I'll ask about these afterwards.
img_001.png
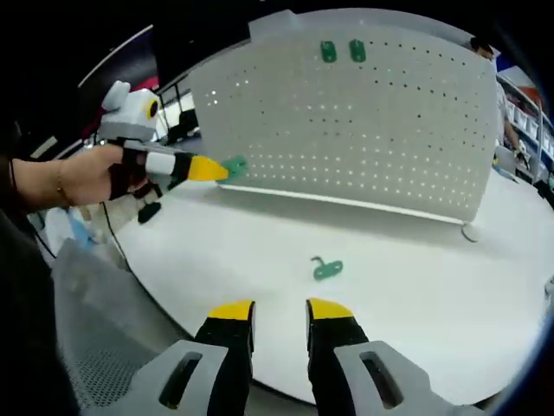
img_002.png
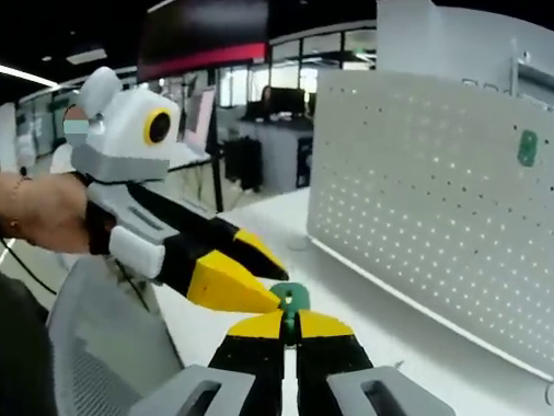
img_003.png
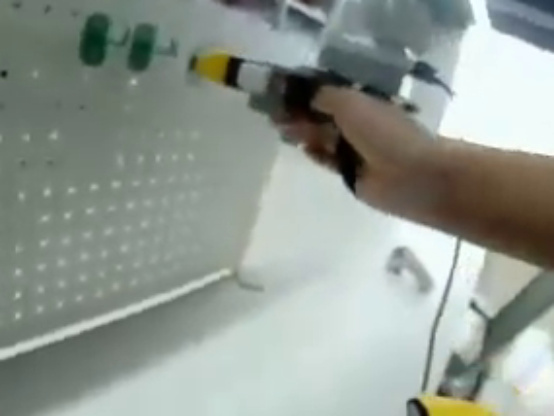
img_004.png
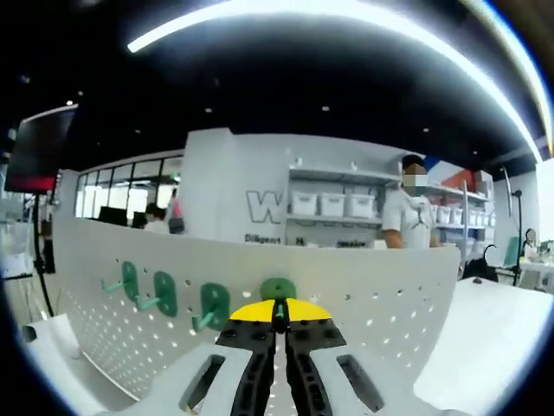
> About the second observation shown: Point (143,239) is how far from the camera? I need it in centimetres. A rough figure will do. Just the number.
10
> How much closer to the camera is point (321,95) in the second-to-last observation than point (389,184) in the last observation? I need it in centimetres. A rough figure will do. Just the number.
203
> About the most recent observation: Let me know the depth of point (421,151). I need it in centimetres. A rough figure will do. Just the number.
251
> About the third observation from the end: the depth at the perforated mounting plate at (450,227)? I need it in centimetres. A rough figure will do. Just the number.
27
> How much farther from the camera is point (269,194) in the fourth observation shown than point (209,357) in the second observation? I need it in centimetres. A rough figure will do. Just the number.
236
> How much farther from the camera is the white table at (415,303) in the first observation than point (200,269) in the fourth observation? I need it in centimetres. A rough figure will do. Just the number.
4
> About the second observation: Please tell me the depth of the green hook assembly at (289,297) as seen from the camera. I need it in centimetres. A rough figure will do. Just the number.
12
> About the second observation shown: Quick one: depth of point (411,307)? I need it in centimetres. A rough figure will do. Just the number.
34
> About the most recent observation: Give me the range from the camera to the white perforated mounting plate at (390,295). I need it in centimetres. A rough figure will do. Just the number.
12
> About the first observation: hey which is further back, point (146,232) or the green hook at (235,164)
point (146,232)
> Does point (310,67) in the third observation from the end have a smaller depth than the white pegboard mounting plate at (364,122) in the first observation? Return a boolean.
False
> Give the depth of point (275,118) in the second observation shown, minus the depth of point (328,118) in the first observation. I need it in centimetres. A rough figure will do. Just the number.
246
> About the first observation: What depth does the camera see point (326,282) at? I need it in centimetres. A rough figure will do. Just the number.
24
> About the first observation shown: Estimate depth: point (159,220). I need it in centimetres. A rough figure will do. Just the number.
45
